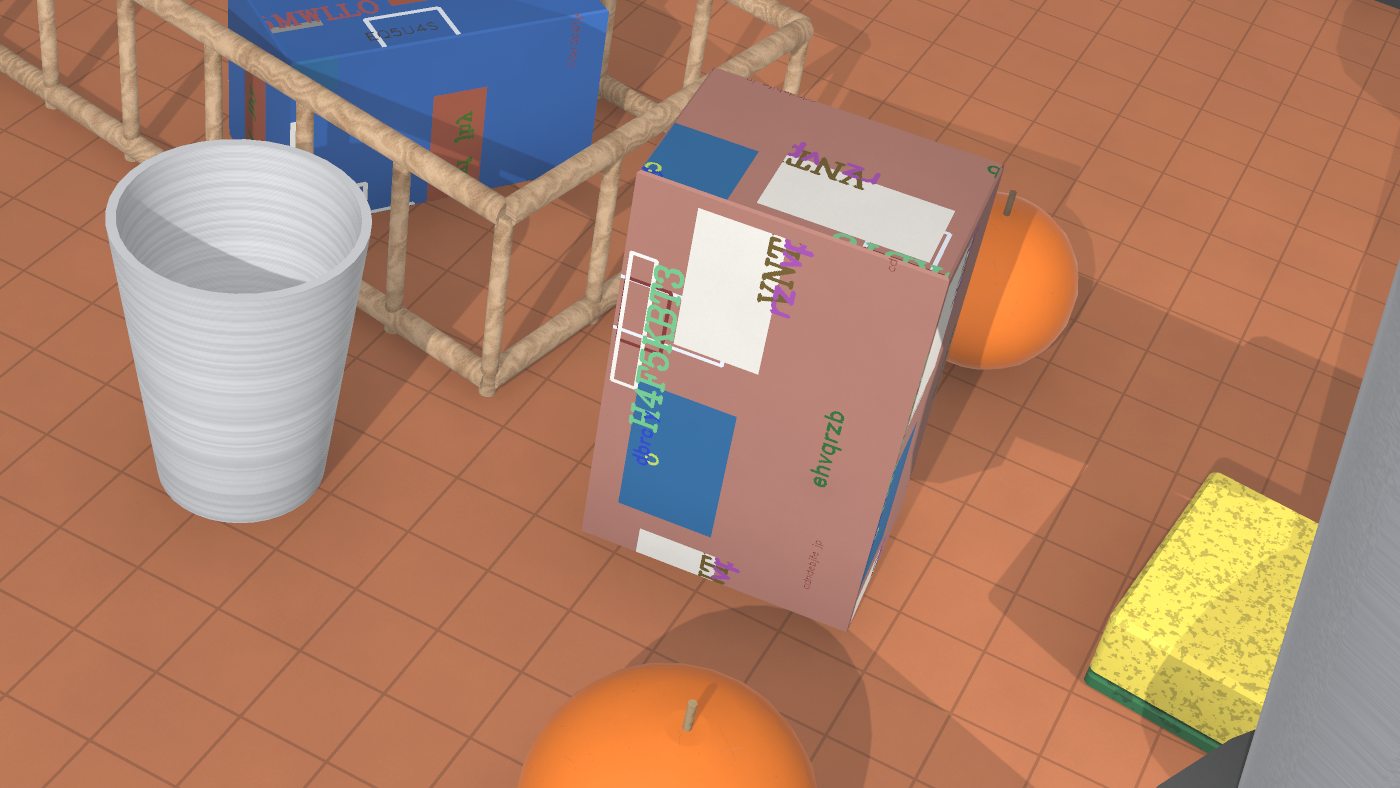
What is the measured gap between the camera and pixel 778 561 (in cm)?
66.1

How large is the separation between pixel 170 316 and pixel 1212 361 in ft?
1.348

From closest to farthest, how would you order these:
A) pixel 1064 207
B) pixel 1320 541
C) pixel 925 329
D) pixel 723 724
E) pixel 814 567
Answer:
pixel 1320 541 < pixel 723 724 < pixel 925 329 < pixel 814 567 < pixel 1064 207

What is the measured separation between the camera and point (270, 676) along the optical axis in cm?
62.3

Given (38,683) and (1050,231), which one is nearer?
(38,683)

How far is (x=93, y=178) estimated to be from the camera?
2.581 ft

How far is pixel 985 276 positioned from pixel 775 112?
0.487 ft

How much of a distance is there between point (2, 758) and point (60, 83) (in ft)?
1.060

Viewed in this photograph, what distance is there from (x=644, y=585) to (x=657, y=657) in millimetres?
31

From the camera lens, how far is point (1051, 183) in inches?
34.57

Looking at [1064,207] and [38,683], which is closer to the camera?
[38,683]

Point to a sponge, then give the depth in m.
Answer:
[1207,616], 0.653 m

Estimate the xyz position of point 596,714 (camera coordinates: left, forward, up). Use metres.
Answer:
(0.027, 0.541, -0.085)

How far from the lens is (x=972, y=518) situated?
0.719m

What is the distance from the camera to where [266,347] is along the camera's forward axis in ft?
1.991

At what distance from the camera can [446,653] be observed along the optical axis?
64.0 centimetres

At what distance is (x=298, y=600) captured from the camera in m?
0.647

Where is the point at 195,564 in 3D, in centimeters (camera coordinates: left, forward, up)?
(16.0, 65.2, -5.4)
